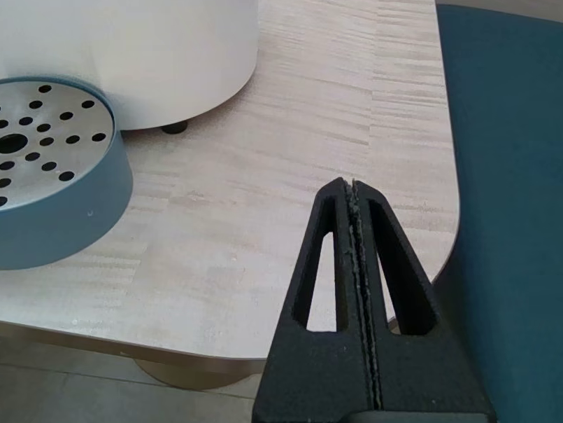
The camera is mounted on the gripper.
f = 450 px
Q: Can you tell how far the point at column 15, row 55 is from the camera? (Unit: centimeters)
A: 29.3
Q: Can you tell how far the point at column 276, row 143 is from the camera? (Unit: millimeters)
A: 348
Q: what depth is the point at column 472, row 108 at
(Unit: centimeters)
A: 90.8
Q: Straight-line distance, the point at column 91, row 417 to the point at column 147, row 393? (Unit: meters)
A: 0.116
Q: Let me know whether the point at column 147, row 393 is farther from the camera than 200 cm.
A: Nope.
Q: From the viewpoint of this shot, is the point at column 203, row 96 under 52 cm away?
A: Yep.
